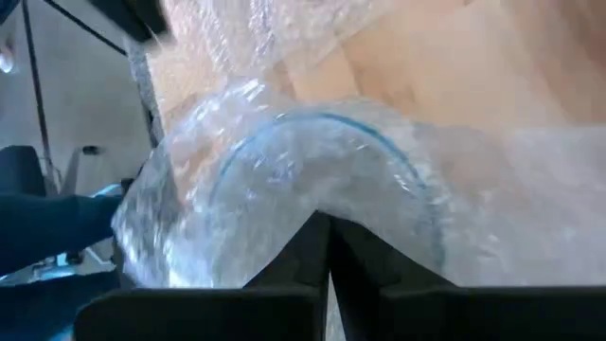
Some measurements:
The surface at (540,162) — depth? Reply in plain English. From the lens, the surface at (540,162) is about 15.6 cm away.
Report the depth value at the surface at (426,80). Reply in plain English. The surface at (426,80) sits 18.4 cm from the camera.
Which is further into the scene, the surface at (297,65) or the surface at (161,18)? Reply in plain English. Comparing the surface at (297,65) with the surface at (161,18), the object at greater depth is the surface at (297,65).
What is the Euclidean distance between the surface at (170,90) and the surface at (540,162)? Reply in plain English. Between the surface at (170,90) and the surface at (540,162), the distance is 28.5 cm.
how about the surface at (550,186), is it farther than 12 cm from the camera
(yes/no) Yes.
